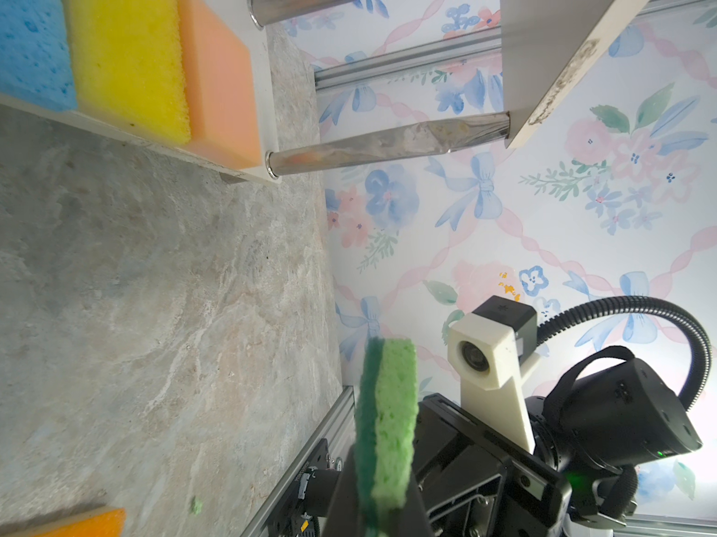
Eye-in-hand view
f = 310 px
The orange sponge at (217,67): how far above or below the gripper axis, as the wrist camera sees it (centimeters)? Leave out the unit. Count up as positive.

+12.1

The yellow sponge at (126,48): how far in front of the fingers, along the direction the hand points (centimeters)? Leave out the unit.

16.2

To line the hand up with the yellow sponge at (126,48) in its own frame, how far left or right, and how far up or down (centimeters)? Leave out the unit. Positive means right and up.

(-14.4, +12.2)

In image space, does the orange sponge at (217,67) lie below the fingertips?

no

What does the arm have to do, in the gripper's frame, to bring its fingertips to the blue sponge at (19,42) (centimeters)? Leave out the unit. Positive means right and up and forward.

(-15.9, +11.6, +11.1)

